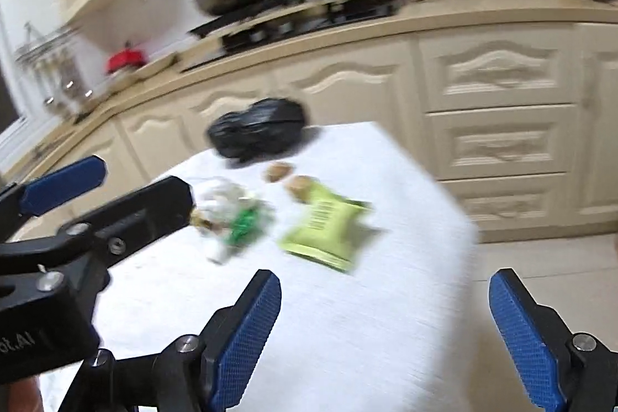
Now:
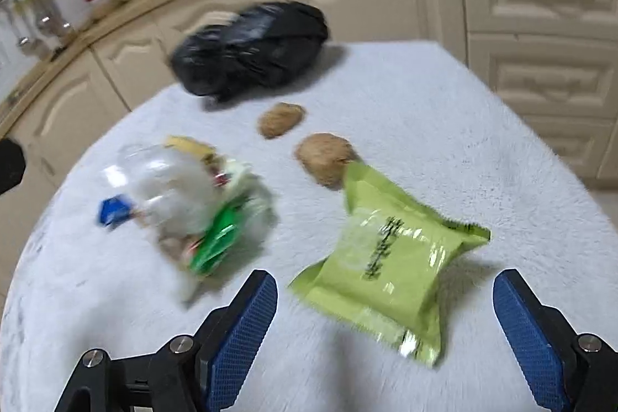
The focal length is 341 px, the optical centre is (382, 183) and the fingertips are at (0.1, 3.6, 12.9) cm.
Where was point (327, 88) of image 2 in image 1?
[307, 154]
